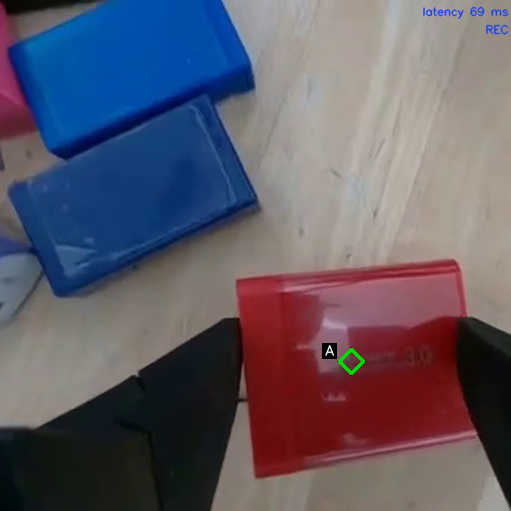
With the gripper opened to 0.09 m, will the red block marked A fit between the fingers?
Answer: Yes
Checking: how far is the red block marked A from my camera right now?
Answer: 0.100 m
